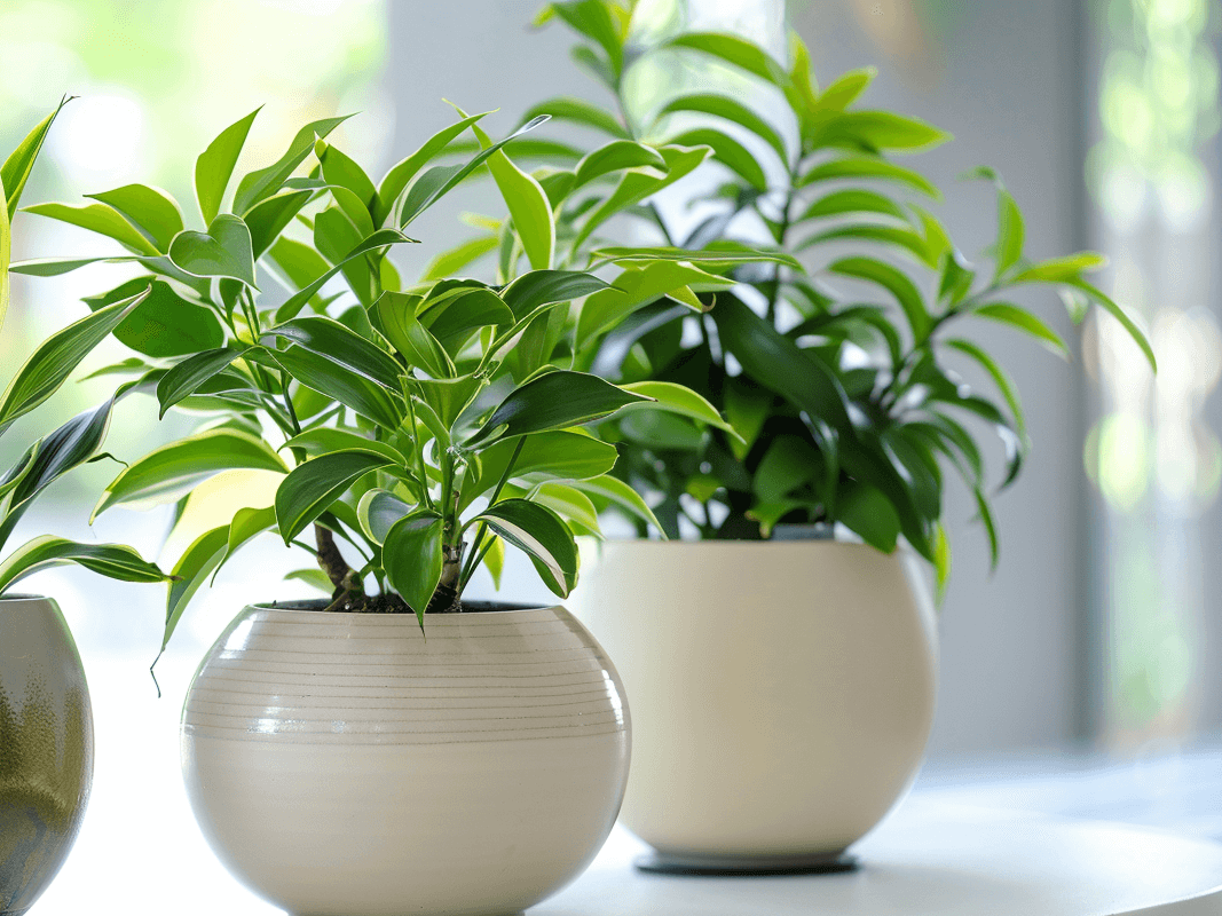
Query: Is the round ceramic planter seen at [767, 694] small enough across to fit a 7.2 centimetres opening?
Result: No.
Query: Can you tell how far the houseplant seen at [394, 500] is from the camera?
Result: 95.8 centimetres.
Query: Next: overall length of the pot rim seen at [409, 617].
Result: 15.0 centimetres.
